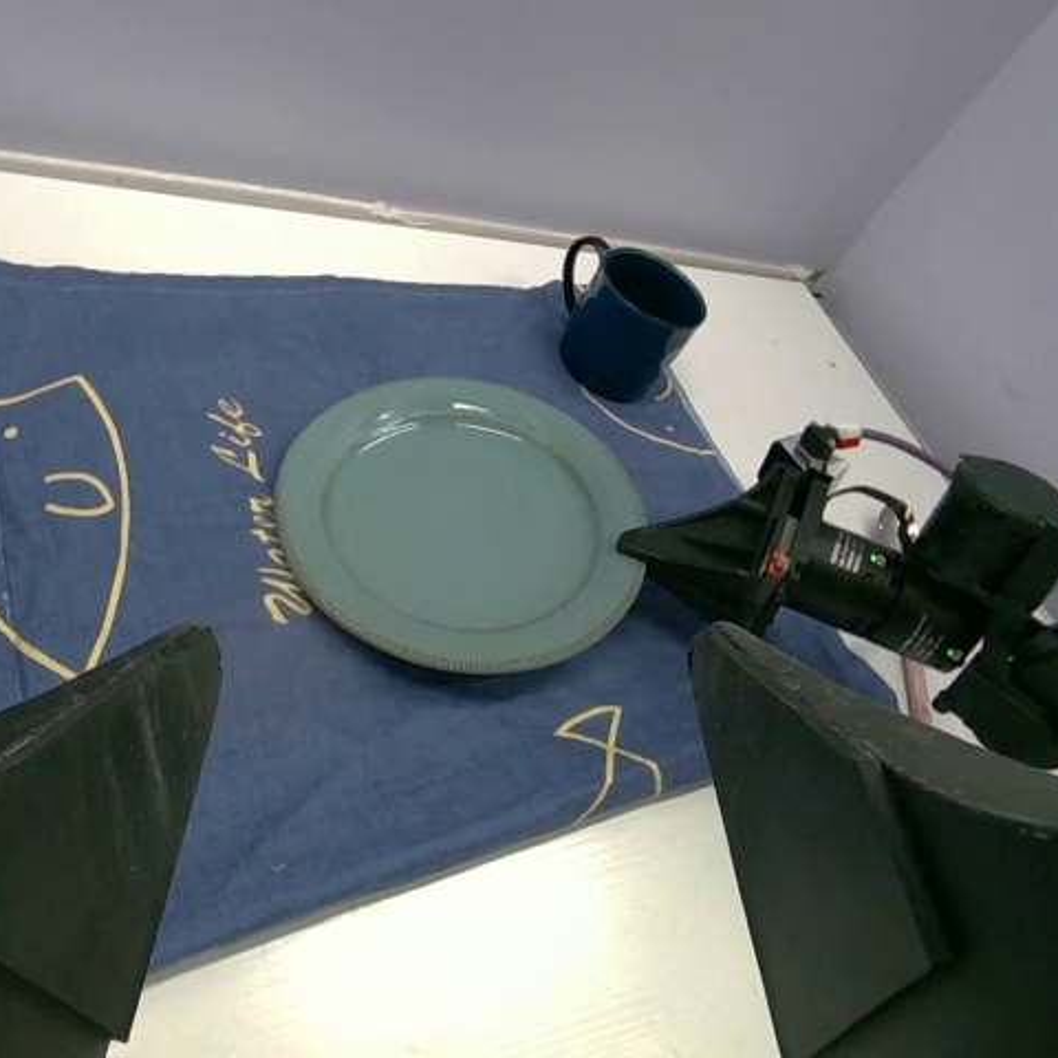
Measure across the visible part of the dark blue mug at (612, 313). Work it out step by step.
Physical span ≈ 11.1 cm
Edge pixels: (569, 369), (656, 258)
Span in the image = √((656 − 569)² + (369 − 258)²) = 141 px
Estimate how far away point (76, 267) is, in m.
0.534
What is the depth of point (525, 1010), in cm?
39.0
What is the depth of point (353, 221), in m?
0.691
